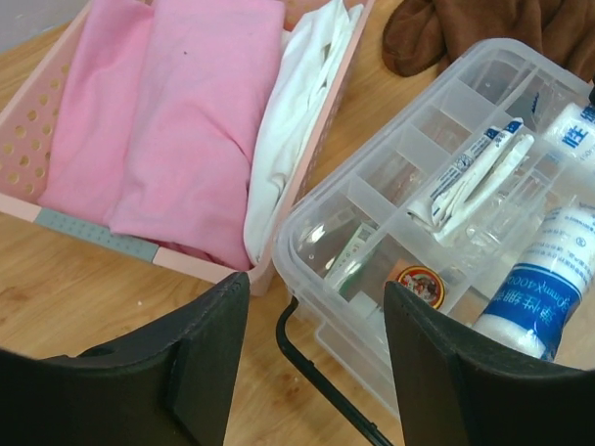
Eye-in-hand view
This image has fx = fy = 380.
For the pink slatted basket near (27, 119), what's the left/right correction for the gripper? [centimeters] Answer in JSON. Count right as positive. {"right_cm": -21}
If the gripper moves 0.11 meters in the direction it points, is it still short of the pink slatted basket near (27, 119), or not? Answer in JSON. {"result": true}
